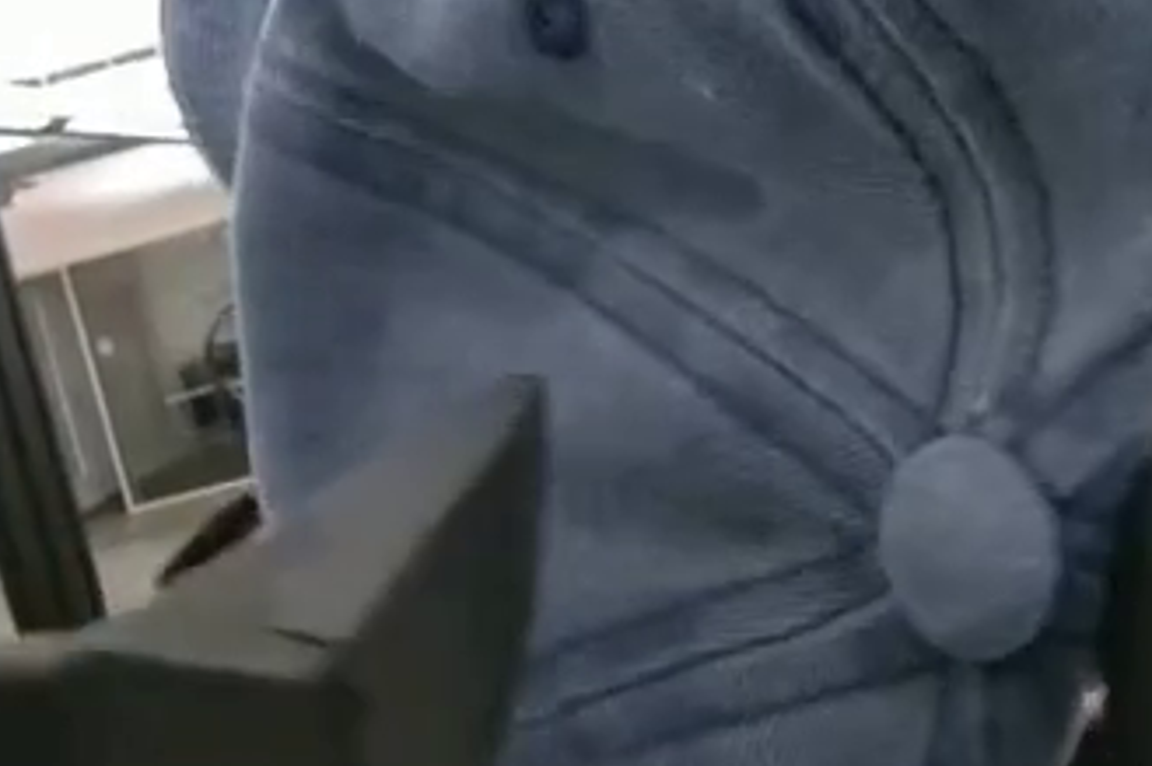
Which half of the picture (left or right) would you mask so that the crown disappears?
Right
Would a line sliding down from the top of the photo reach the top button at (971,540) before the crown?
No
If the crown and the top button at (971,540) exchange spots in this image, where does the crown sit relative to the top button at (971,540), right or left?
Right
Taking the top-left corner as the origin, which would have the maximum y pixel coordinate, the crown or the top button at (971,540)?
The top button
